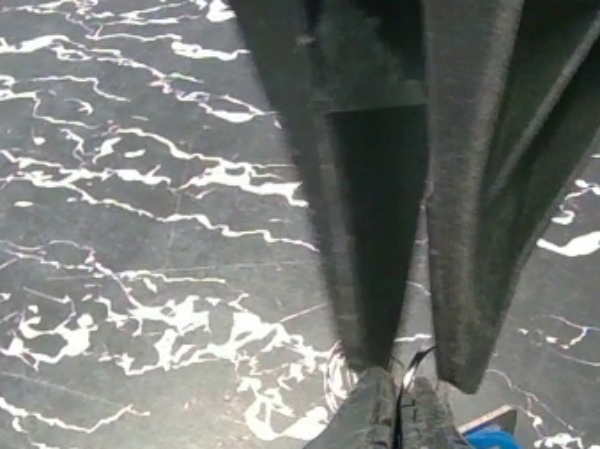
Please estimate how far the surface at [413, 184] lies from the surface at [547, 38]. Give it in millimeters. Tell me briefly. Best guess: 43 millimeters.
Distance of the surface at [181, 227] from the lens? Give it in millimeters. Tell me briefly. I'd estimate 433 millimeters.
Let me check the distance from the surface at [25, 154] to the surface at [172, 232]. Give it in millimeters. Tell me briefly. Roughly 130 millimeters in a straight line.
